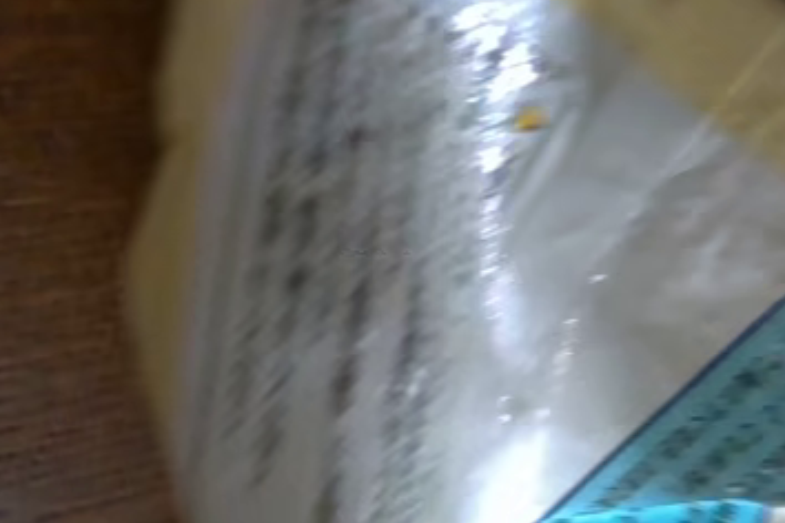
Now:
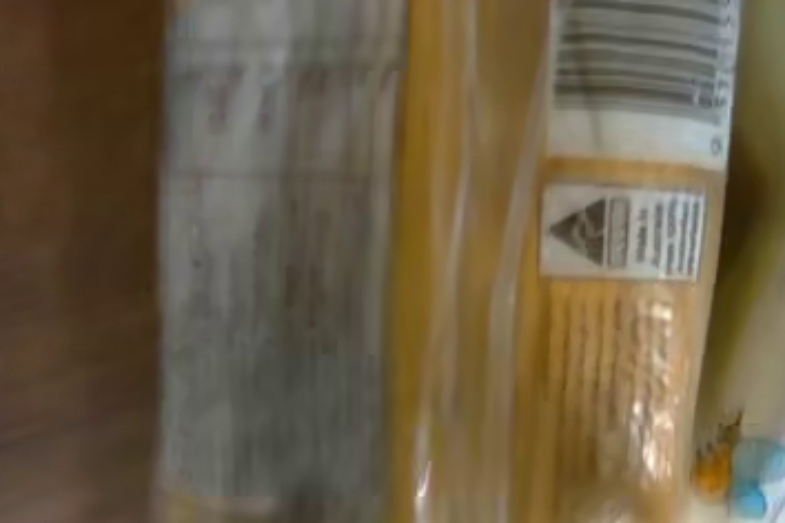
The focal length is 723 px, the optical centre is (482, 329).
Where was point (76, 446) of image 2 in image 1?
out of view
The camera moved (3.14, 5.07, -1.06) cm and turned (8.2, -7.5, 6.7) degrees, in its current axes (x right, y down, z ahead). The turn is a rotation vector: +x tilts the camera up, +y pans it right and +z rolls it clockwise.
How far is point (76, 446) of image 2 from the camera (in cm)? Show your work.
Match in image 1: out of view, so can't triangulate
Depth by eye ≈ 12.7 cm
